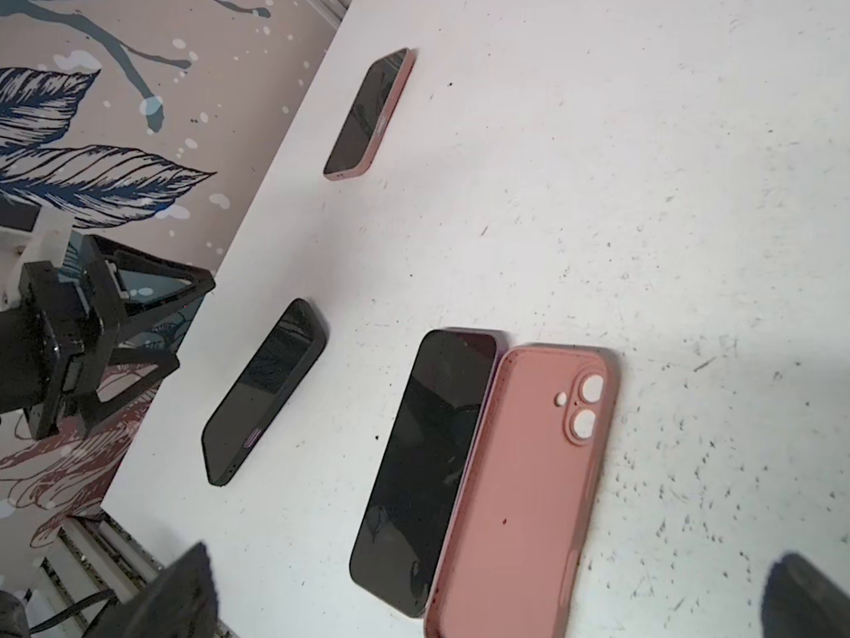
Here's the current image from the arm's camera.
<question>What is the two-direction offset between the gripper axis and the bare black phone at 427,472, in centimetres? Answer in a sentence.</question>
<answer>The alignment correction needed for the bare black phone at 427,472 in the end effector's frame is 3.3 centimetres to the left and 16.2 centimetres down.</answer>
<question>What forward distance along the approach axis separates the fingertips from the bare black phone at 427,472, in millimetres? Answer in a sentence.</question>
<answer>Only counting the approach direction, the bare black phone at 427,472 is forward of the fingertip plane by 180 millimetres.</answer>
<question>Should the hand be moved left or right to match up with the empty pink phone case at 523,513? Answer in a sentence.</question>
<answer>With the gripper as reference, the empty pink phone case at 523,513 sits to the right.</answer>
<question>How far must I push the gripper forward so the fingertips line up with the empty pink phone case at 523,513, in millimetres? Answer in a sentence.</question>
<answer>The remaining forward travel before the fingers are even with the empty pink phone case at 523,513 is 138 millimetres.</answer>
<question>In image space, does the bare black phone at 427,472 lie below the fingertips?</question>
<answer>No.</answer>
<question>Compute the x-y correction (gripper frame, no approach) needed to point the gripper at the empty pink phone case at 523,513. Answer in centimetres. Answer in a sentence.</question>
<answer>To center the empty pink phone case at 523,513 on the tool axis, the gripper moves 2.0 centimetres to the right and 14.6 centimetres down.</answer>
